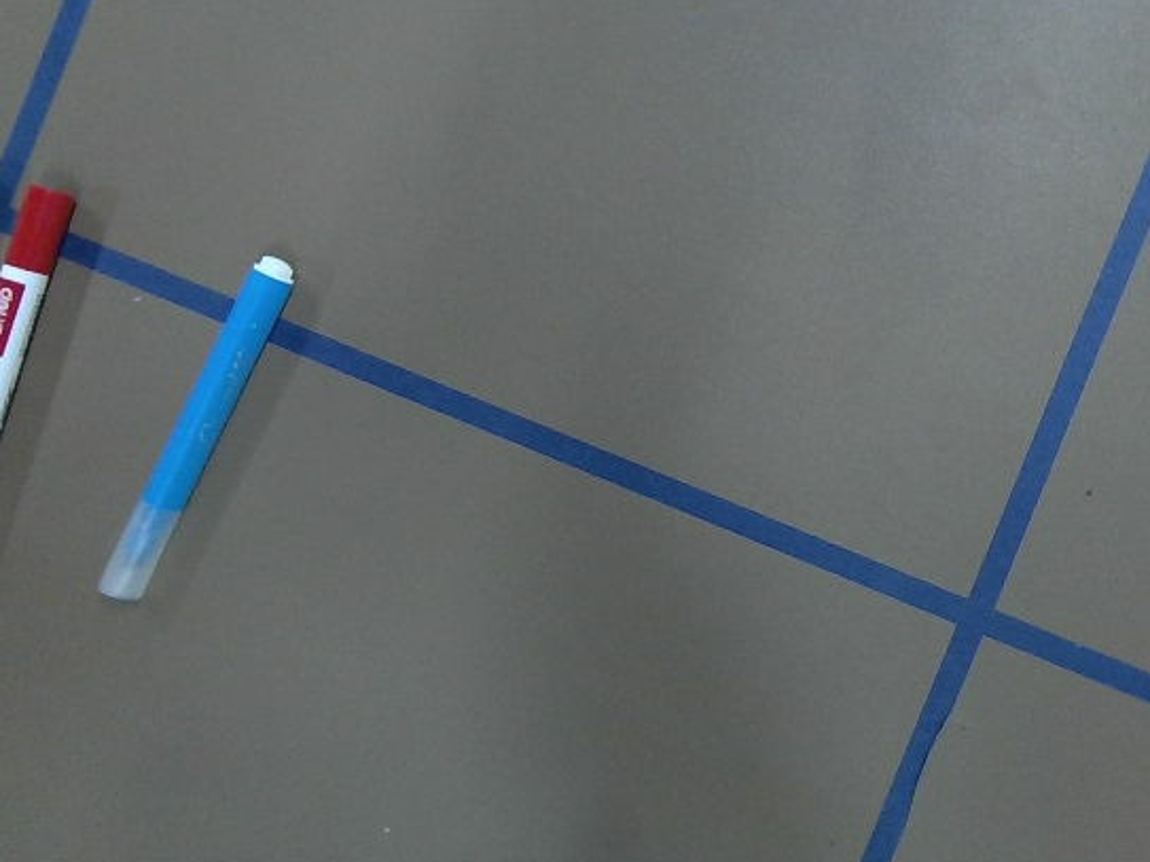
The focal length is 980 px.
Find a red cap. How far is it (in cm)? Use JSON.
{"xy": [45, 219], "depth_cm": 35.4}
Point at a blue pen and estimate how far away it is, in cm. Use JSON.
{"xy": [265, 293], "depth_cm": 35.1}
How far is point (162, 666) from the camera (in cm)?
36.0
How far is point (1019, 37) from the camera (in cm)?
35.7
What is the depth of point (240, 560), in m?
0.36
